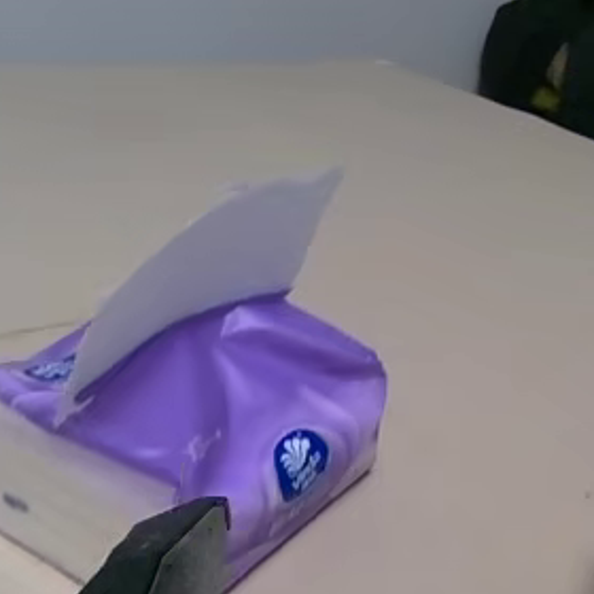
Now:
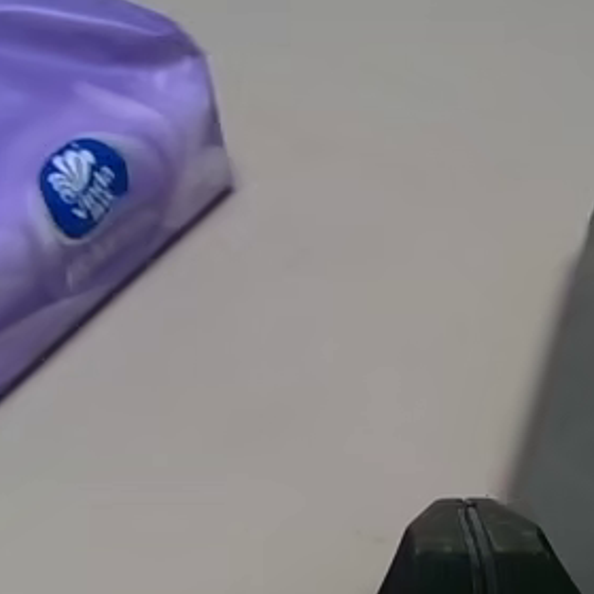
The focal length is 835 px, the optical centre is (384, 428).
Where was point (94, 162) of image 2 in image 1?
[310, 448]
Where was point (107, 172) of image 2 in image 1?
[317, 456]
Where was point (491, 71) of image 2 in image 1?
[563, 405]
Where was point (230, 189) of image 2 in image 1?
[368, 472]
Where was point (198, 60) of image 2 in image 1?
[382, 379]
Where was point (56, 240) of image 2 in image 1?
[277, 502]
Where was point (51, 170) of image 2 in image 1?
[283, 451]
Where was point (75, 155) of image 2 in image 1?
[298, 442]
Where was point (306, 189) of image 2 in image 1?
[428, 479]
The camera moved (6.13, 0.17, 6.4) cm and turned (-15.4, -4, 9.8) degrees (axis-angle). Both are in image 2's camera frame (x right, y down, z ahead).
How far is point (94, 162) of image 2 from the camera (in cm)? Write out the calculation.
In image 1: (310, 448)
Lens distortion: small
Without the rotation = (310, 448) rotated by (15.4, 4, -9.8) degrees = (352, 229)
Parallax in x = 352 − 94 = 258 px
Pixels from centre = 352 − 384 = -32 px
Depth = (focal length × move right − pixels from centre × move ahead) ÷ parallax = (835 × 6.13 − (-32) × 6.4) ÷ 258 = (5118.55 − (-204.8)) ÷ 258 = 5323.35 ÷ 258 = 20.6 cm
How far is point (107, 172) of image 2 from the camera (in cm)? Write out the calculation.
In image 1: (317, 456)
Lens distortion: small
Without the rotation = (317, 456) rotated by (15.4, 4, -9.8) degrees = (361, 236)
Parallax in x = 361 − 107 = 254 px
Pixels from centre = 361 − 384 = -23 px
Depth = (focal length × move right − pixels from centre × move ahead) ÷ parallax = (835 × 6.13 − (-23) × 6.4) ÷ 254 = (5118.55 − (-147.2)) ÷ 254 = 5265.75 ÷ 254 = 20.7 cm
